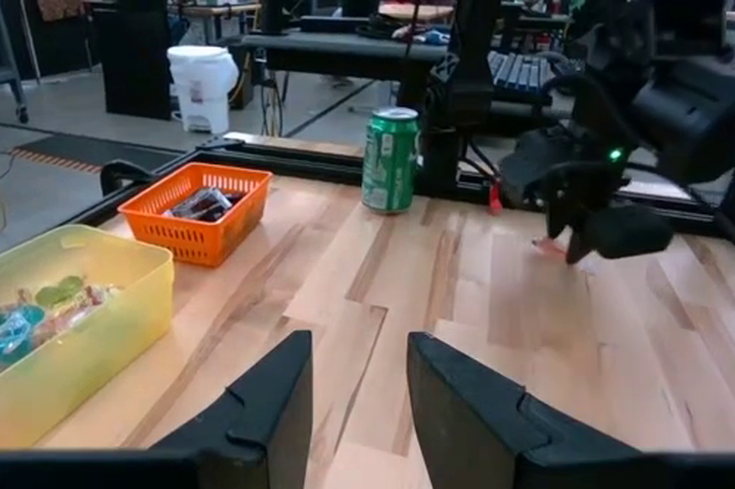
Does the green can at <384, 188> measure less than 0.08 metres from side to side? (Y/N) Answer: Y
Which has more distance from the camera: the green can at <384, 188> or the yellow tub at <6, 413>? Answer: Between the yellow tub at <6, 413> and the green can at <384, 188>, the more distant from the lens is the green can.
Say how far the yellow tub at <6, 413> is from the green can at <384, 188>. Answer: The segment joining the yellow tub at <6, 413> and the green can at <384, 188> has a length of 449 millimetres.
